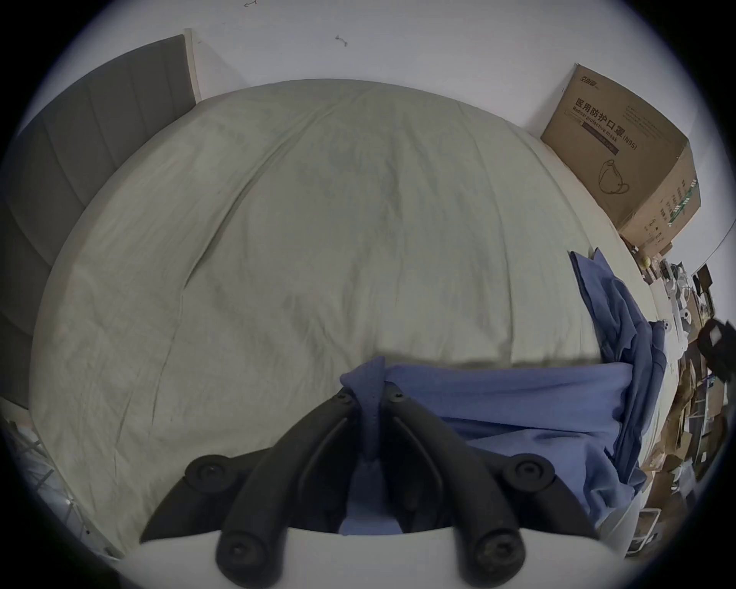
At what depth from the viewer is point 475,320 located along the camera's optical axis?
144mm

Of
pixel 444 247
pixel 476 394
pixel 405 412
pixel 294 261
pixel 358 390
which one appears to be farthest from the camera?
pixel 444 247

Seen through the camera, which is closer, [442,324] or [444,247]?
[442,324]

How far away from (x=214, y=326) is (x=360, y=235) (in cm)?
12.5

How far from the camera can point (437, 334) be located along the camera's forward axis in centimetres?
13.6

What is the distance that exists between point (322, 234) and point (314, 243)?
0.035ft

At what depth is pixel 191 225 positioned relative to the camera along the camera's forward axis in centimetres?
15.3

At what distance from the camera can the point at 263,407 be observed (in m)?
0.104

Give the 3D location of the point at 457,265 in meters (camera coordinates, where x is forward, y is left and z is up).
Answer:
(0.164, -0.072, 0.024)

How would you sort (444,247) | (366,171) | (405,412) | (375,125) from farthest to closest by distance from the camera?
(375,125) → (366,171) → (444,247) → (405,412)

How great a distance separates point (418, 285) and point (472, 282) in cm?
4.7

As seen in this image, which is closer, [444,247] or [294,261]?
[294,261]

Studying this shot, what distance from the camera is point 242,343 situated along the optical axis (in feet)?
0.387

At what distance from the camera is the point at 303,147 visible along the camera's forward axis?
0.735 ft

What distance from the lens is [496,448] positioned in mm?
106

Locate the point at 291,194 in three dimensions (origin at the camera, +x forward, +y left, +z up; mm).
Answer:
(179, 70, 92)

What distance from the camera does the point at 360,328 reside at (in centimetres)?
13.2

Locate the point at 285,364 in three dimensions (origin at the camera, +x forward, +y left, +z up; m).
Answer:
(0.117, 0.048, -0.040)

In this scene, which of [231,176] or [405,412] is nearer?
[405,412]

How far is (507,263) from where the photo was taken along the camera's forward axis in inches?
6.89

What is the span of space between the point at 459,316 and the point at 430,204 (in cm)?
11.4

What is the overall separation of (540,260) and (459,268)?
11.9 centimetres

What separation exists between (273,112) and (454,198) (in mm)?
376
